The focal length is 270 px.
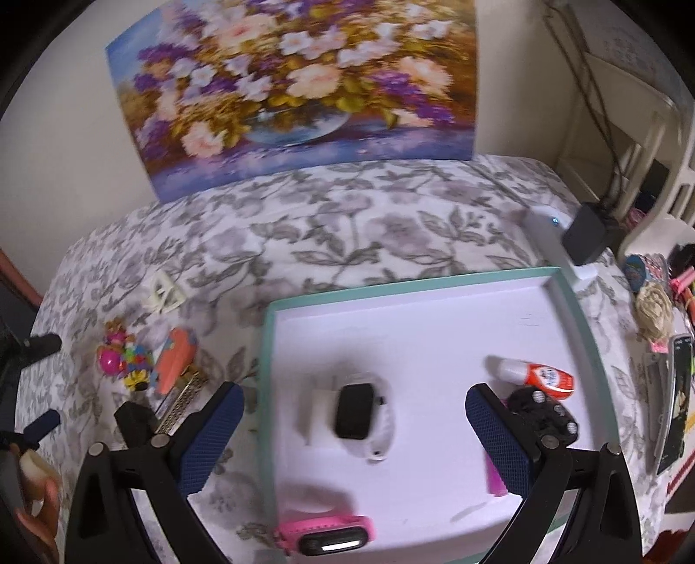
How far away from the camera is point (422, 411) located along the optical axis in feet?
0.633

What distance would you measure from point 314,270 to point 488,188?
0.279 m

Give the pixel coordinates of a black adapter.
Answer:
(582,234)

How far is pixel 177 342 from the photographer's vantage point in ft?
0.737

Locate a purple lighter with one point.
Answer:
(495, 480)

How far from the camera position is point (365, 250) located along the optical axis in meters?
0.282

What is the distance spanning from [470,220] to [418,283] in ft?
0.458

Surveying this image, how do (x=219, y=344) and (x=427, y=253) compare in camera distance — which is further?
(x=427, y=253)

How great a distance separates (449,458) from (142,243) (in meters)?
0.535

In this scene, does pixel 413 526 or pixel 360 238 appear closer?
pixel 413 526

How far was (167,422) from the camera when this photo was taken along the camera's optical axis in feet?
0.624

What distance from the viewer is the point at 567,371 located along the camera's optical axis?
0.614 ft

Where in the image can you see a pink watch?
(326, 536)

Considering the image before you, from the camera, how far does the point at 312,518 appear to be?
6.11 inches

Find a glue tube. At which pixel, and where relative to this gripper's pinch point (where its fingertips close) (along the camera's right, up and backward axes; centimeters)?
[539, 375], offset (15.1, -2.1, -4.3)

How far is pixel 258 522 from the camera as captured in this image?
15.5 centimetres

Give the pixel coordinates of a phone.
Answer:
[676,391]

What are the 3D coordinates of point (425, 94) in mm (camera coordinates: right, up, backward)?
(106, 308, -288)

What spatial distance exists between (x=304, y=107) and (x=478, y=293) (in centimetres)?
34.7

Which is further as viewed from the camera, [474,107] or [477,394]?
[474,107]

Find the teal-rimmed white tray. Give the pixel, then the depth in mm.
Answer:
(265, 391), 190 mm

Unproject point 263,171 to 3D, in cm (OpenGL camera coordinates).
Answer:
(-14.8, 22.4, -38.8)

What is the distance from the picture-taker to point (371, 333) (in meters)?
0.231
